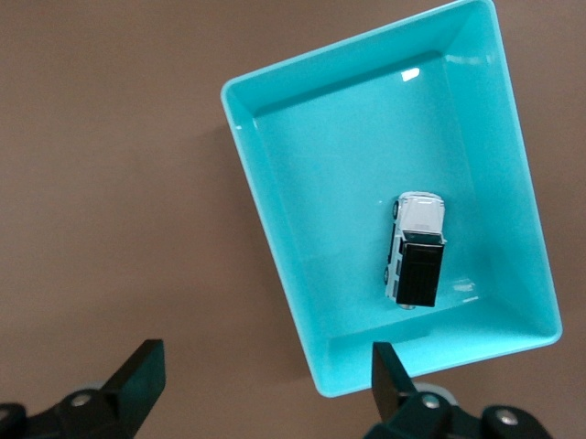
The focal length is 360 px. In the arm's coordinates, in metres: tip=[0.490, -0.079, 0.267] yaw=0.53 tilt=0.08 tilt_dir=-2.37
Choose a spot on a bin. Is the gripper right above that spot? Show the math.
Bin: pixel (276, 248)
Where the gripper would land: (301, 239)
Offset right in the picture ≈ -0.020 m
Offset up in the picture ≈ 0.009 m (measured in the arm's xy plane; from this camera angle, the point appears below the landing spot)
Picture right, in the arm's axes = (cos(yaw), sin(yaw)) = (cos(0.53), sin(0.53)) = (0.863, 0.506)
Picture up, in the arm's axes = (-sin(yaw), cos(yaw)) = (-0.506, 0.863)
Move = offset right × picture right + offset up × picture up = -0.020 × (0.863, 0.506) + 0.009 × (-0.506, 0.863) = (-0.022, -0.002) m
Goal = tip + move = (0.490, -0.079) + (-0.022, -0.002) = (0.468, -0.081) m
Length of the move = √((-0.022)² + (-0.002)²) = 0.022 m
Lined up (within 0.02 m)? 0.022 ≥ 0.02, so no
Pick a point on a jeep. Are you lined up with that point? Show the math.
Jeep: pixel (417, 250)
Where the gripper would land: (301, 239)
Offset right in the picture ≈ 0.125 m
Offset up in the picture ≈ -0.001 m
Picture right, in the arm's axes = (cos(yaw), sin(yaw)) = (cos(0.53), sin(0.53)) = (0.863, 0.506)
Picture up, in the arm's axes = (-sin(yaw), cos(yaw)) = (-0.506, 0.863)
Move = offset right × picture right + offset up × picture up = 0.125 × (0.863, 0.506) + (-0.001) × (-0.506, 0.863) = (0.108, 0.062) m
Goal = tip + move = (0.490, -0.079) + (0.108, 0.062) = (0.598, -0.017) m
Length of the move = √(0.108² + 0.062²) = 0.125 m
Lined up (within 0.02 m)? 0.125 ≥ 0.02, so no
